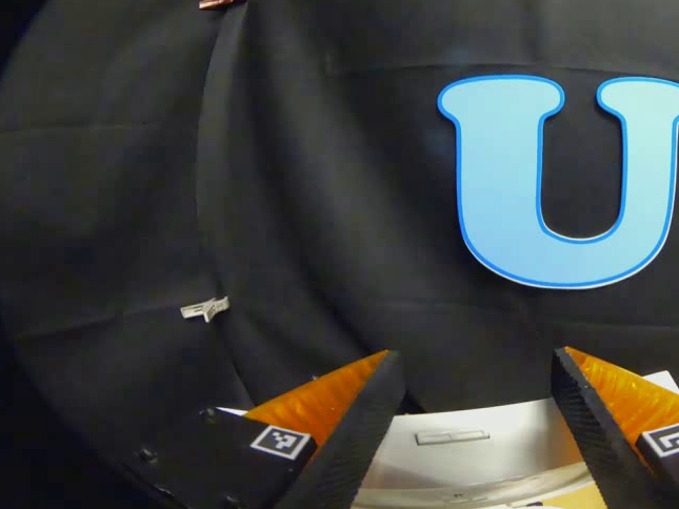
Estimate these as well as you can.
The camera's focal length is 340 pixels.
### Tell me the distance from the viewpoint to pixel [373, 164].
472 millimetres

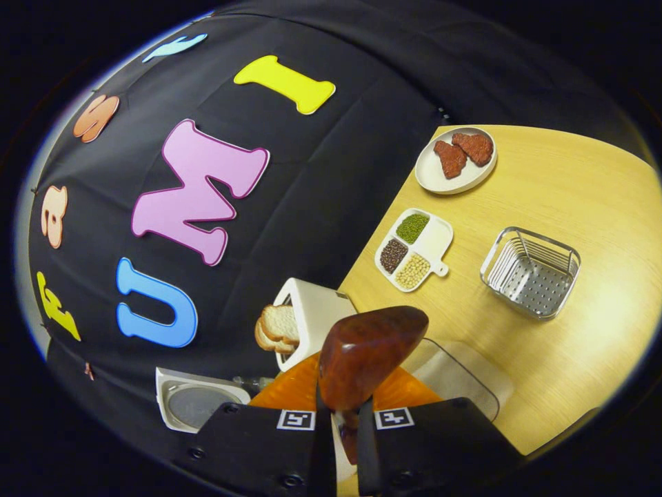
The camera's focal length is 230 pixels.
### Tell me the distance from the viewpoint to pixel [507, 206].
260 millimetres

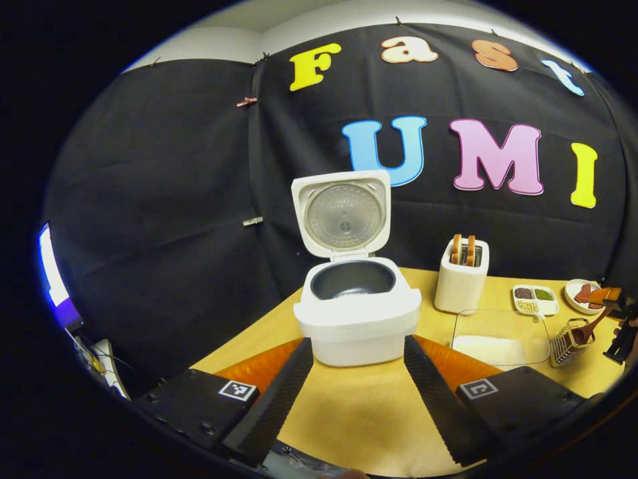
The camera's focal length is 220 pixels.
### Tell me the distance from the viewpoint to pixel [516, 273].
521 millimetres

